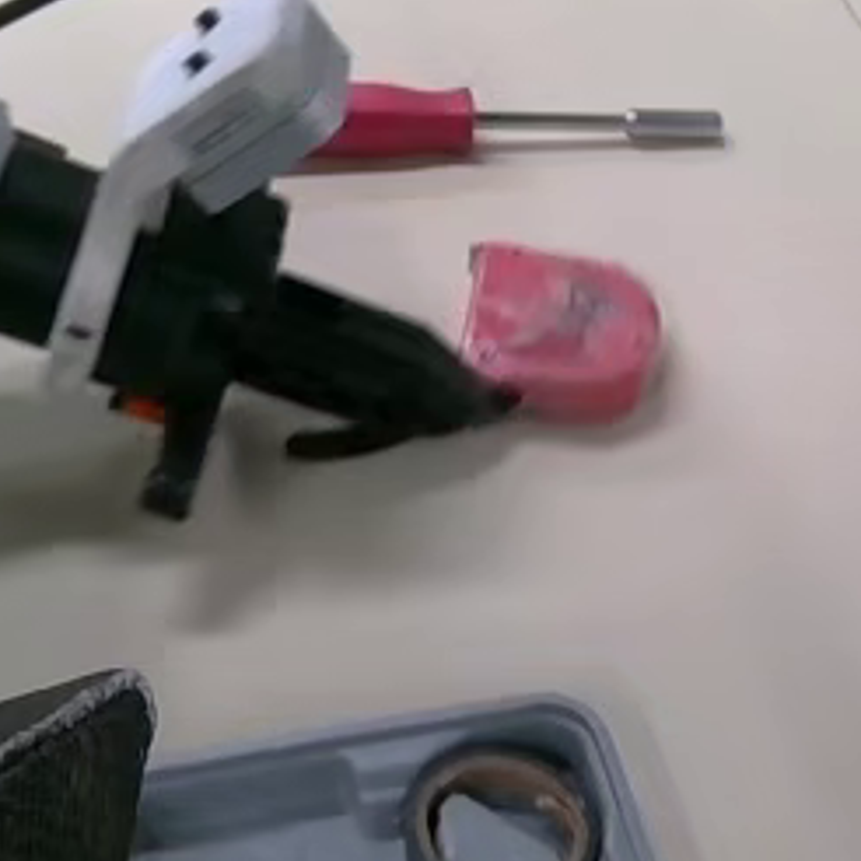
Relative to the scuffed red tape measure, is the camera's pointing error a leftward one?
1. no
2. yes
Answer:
2
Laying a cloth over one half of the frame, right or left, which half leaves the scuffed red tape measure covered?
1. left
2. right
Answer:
2
